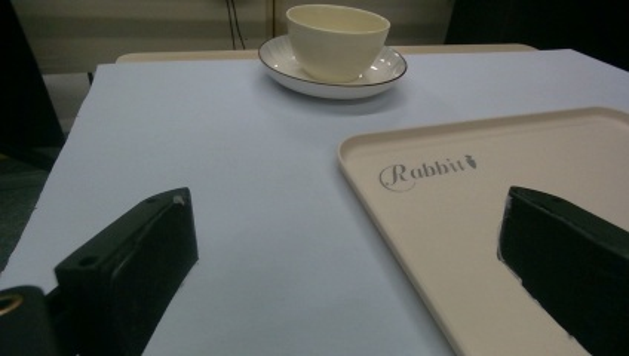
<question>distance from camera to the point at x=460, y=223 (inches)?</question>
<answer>About 9.3 inches from the camera.</answer>
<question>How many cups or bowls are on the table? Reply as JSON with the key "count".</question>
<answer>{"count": 1}</answer>
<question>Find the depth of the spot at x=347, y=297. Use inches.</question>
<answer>Close to 7.4 inches.</answer>
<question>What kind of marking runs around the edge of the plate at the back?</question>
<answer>A thin dark rim line</answer>
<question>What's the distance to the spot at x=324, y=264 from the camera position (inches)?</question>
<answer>Roughly 8.0 inches.</answer>
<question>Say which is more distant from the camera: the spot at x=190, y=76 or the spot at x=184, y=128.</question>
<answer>The spot at x=190, y=76 is further.</answer>
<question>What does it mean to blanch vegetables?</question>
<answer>Boil briefly, then cool in ice water</answer>
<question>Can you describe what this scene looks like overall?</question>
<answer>A white tabletop holds a beige tray on the right and a cream bowl-like cup resting on a plate toward the back. Two dark gripper fingers reach in from the left and right sides. The area behind the table is dim, with a pale wall and some dark shapes.</answer>
